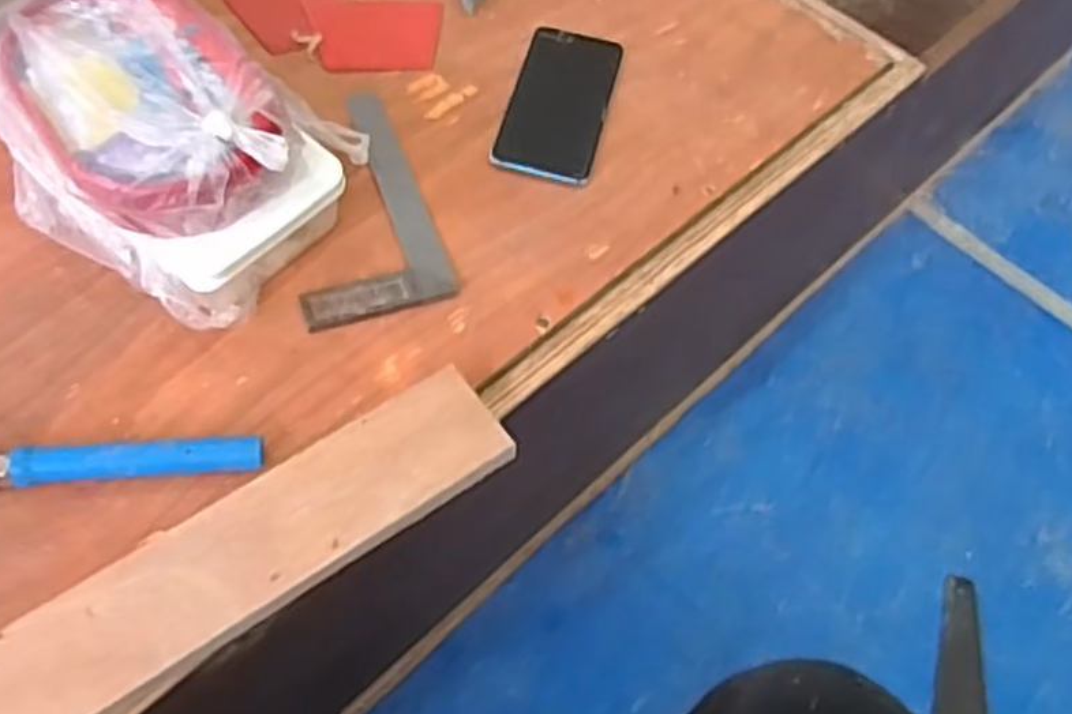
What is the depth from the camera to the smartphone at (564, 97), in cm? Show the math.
Edge pixels: (577, 33), (536, 178)
True size across the view ≈ 11.6 cm
Size in the image = √((577 - 536)² + (178 - 33)²) = 151 px
Focal length ≈ 950 px
Distance from the camera = focal length · true size / size in the image = 950 · 11.6 / 151 = 73.0 cm
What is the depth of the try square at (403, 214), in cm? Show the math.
Edge pixels: (360, 93), (360, 322)
True size across the view ≈ 16.1 cm
Size in the image = 322 - 93 = 229 px
Distance from the camera = focal length · true size / size in the image = 950 · 16.1 / 229 = 66.8 cm
